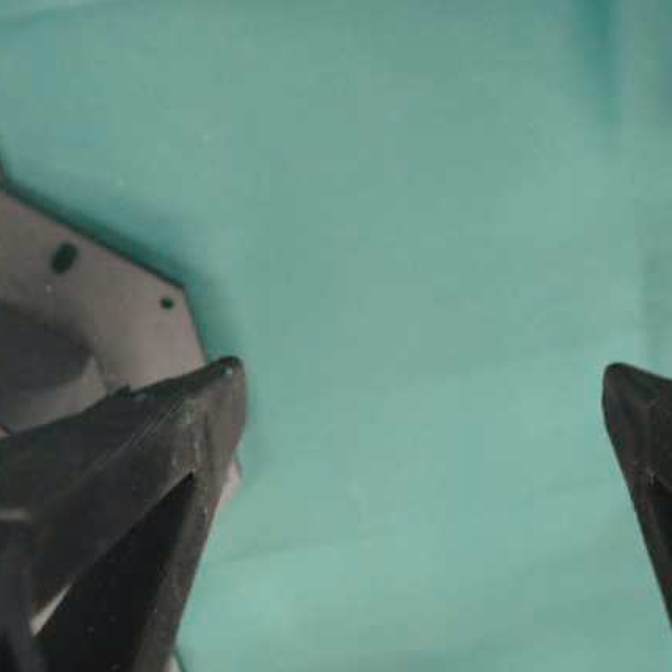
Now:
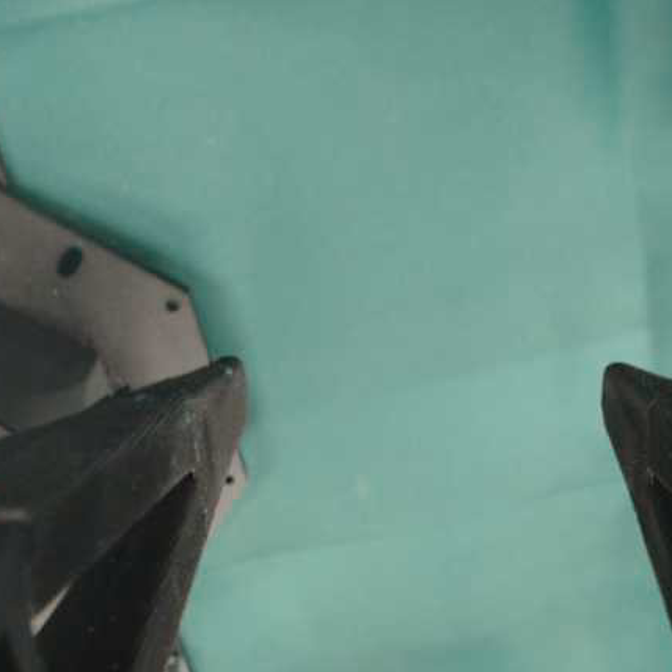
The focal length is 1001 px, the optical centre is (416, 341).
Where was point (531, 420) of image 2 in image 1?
[527, 420]
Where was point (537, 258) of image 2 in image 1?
[534, 258]
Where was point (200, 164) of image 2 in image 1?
[195, 161]
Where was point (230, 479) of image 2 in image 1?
[228, 478]
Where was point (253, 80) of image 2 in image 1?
[250, 77]
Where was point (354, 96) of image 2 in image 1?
[351, 94]
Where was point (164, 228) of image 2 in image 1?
[159, 225]
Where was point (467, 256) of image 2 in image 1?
[463, 256]
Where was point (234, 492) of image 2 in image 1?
[230, 490]
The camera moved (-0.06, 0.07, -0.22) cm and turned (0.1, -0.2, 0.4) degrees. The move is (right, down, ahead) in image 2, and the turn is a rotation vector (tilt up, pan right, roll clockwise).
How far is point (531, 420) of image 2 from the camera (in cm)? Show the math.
Same point in image 1: (527, 420)
Lens distortion: small
Corrected for the turn = (527, 420) rotated by (-0.1, 0.2, -0.4) degrees = (531, 421)
Shift in y = 421 − 420 = 1 px, too small to triangulate
Depth ≈ 45.1 cm
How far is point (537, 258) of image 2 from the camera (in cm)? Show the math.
Same point in image 1: (534, 258)
Lens distortion: small
Corrected for the turn = (534, 258) rotated by (-0.1, 0.2, -0.4) degrees = (537, 259)
Shift in y = 259 − 258 = 1 px, too small to triangulate
Depth ≈ 41.9 cm
